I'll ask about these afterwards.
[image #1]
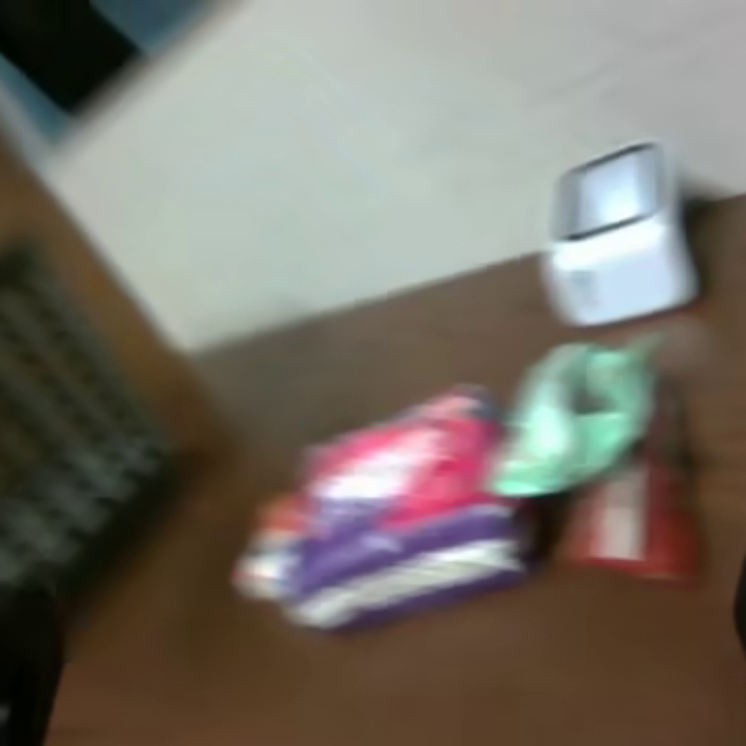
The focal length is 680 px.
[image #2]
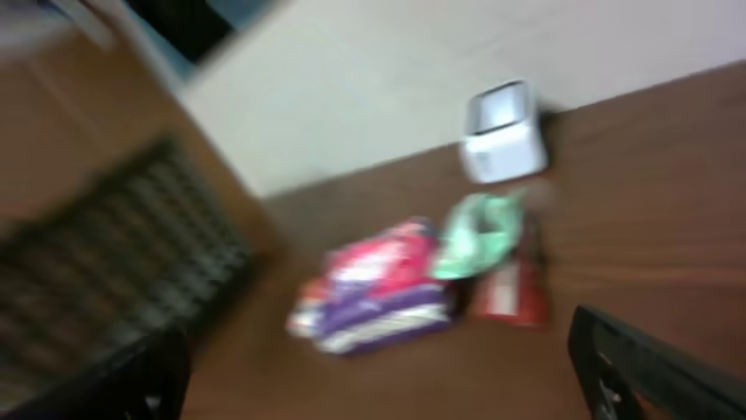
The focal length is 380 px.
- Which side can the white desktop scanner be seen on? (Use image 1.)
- right
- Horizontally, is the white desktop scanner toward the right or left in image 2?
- right
